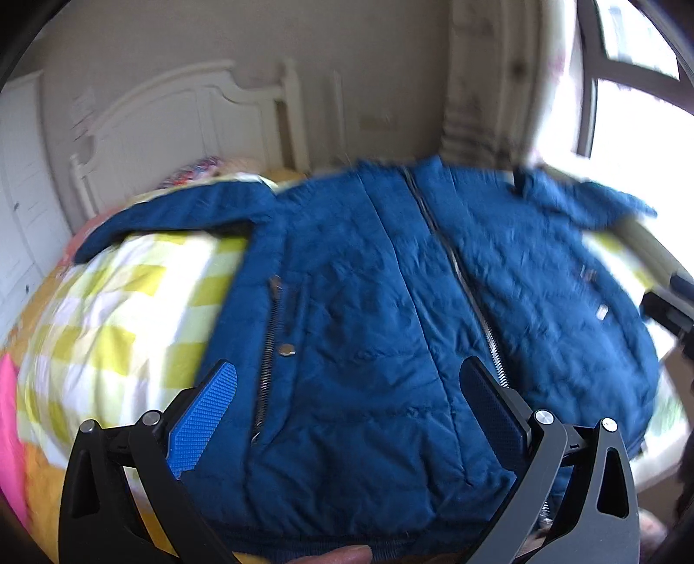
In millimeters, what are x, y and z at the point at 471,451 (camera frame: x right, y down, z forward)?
(78, 104, 135)

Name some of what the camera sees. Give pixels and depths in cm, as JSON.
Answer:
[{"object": "large blue quilted jacket", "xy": [373, 304], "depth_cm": 24.1}]

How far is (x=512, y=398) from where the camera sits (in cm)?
7.3

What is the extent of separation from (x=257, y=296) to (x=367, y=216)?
0.203 meters

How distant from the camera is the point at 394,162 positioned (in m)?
1.221

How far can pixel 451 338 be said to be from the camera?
0.204m

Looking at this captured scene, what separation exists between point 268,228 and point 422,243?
0.213 meters

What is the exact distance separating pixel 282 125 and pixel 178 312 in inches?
42.54

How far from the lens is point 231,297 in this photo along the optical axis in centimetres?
27.0

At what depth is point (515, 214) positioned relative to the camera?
364mm

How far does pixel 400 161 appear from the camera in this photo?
48.09 inches

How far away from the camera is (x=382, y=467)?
13.7 centimetres

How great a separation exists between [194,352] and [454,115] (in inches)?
44.70

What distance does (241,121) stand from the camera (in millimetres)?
986

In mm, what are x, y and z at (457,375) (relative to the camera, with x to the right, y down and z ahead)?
(79, 64, 177)

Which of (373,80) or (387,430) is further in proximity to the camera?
(373,80)

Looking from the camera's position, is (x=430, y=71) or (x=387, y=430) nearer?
(x=387, y=430)

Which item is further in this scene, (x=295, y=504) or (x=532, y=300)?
(x=532, y=300)
